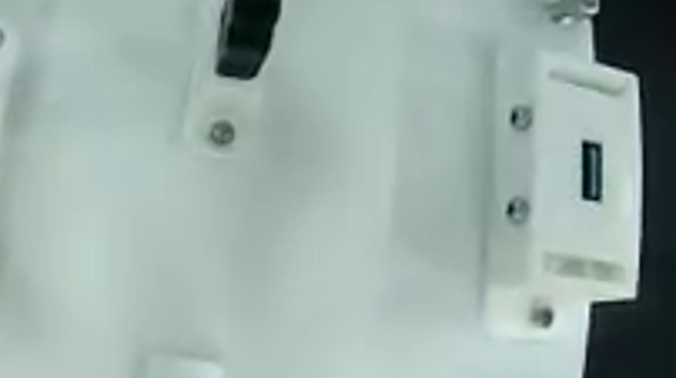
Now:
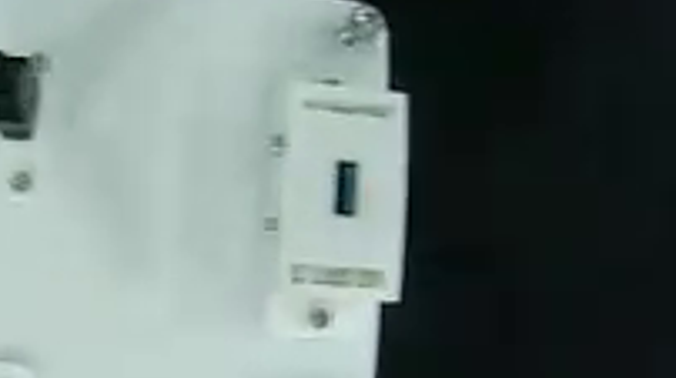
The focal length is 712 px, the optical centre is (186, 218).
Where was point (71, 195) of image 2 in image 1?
[270, 159]
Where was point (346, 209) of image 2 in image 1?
[592, 194]
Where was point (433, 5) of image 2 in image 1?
out of view
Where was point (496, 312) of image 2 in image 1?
out of view
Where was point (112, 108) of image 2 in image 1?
[322, 59]
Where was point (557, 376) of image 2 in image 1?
out of view
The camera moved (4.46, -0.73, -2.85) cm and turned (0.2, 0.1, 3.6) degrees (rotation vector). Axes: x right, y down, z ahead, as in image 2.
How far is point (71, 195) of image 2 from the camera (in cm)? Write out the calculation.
Match in image 1: (270, 159)
Lens distortion: small
Corrected for the turn = (270, 159) rotated by (-0.2, -0.1, -3.6) degrees = (265, 156)
Shift in x = 265 - 71 = 194 px
Pixels from centre = 265 - 186 = 79 px
Depth = (focal length * move right - pixels from centre * move ahead) / shift = (712 * 4.46 - 79 * (-2.85)) / 194 = (3175.52 - (-225.15)) / 194 = 3400.67 / 194 = 17.5 cm
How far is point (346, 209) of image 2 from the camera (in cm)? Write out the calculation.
Match in image 1: (592, 194)
Lens distortion: too large to triangulate
Estimated depth ~ 15.2 cm
